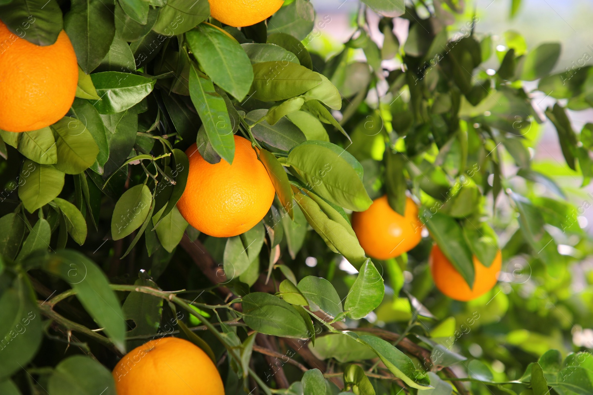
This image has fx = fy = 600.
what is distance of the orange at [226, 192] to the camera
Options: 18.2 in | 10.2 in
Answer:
18.2 in
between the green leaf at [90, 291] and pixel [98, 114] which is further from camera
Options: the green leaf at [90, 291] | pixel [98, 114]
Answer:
pixel [98, 114]
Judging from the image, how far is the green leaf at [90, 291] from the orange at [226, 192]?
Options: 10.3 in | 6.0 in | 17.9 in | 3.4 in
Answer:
6.0 in
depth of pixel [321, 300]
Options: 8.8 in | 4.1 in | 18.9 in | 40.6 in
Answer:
18.9 in
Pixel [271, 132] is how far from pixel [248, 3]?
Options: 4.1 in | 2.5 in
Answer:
4.1 in
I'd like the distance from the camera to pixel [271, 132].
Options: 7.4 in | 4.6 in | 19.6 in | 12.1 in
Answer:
19.6 in
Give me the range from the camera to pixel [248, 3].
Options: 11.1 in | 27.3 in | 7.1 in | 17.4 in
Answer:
17.4 in
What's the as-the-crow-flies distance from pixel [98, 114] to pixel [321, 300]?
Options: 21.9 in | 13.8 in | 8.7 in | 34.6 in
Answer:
8.7 in
